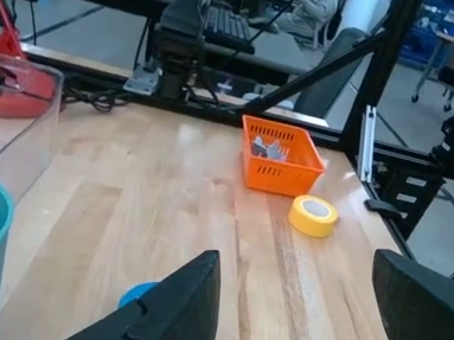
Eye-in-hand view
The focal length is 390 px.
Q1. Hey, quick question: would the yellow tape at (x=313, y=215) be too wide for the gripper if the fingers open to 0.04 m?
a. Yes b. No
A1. a

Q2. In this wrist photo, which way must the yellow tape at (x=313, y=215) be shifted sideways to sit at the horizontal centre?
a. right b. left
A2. b

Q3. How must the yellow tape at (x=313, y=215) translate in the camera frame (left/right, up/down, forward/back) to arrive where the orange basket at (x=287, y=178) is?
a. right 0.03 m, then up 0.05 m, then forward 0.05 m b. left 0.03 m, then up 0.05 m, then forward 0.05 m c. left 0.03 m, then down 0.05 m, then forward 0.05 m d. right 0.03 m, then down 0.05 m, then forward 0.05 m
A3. b

